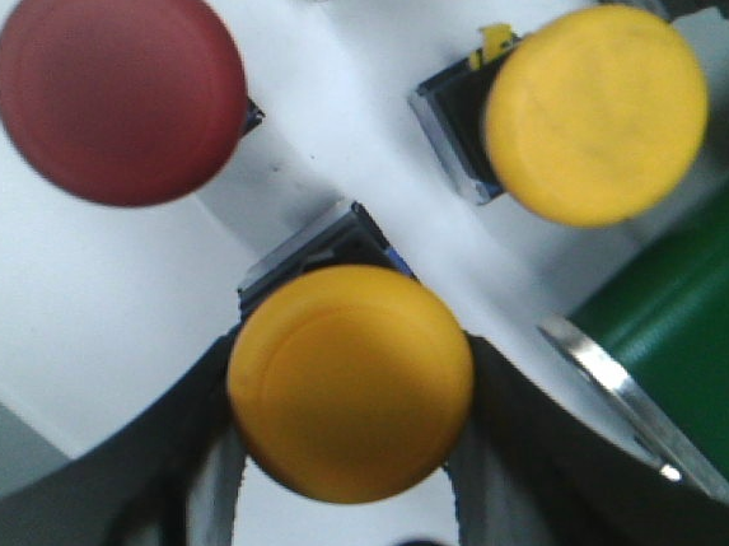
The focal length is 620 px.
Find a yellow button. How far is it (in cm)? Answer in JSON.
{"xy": [350, 378], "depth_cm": 10.0}
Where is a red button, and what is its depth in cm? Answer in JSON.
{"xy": [121, 84], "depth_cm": 9.7}
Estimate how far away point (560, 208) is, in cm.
11.1
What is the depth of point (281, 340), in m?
0.10
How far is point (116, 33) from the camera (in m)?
0.10
